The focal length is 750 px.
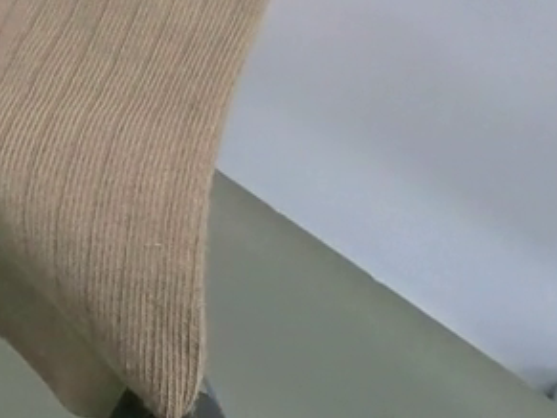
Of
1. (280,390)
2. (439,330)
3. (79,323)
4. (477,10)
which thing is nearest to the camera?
(79,323)

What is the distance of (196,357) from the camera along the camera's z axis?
0.107m

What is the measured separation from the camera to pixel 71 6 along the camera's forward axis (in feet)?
0.408

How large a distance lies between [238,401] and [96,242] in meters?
0.356

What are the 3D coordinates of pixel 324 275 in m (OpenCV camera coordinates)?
(0.034, 0.051, 0.576)

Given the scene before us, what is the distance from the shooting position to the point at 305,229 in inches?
24.98

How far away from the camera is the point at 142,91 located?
11.9cm

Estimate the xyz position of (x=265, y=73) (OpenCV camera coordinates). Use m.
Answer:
(-0.012, -0.104, 0.603)

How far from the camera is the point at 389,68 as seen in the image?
0.569m

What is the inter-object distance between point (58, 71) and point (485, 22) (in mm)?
461

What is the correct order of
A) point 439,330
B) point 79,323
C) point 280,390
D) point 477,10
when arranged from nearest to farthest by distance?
point 79,323 < point 280,390 < point 477,10 < point 439,330

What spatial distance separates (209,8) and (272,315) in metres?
0.409

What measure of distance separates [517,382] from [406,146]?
197mm

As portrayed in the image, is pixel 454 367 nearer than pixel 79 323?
No

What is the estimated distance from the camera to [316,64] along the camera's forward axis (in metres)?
0.586

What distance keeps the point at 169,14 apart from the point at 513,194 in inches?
19.45

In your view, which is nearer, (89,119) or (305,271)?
(89,119)

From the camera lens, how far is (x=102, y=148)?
11.4cm

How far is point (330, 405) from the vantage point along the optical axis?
1.569 ft

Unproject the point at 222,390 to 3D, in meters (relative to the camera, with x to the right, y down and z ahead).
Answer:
(-0.034, 0.110, 0.447)

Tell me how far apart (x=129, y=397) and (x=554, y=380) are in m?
0.588

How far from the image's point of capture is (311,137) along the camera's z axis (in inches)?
23.92

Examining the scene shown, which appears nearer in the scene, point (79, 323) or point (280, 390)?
point (79, 323)
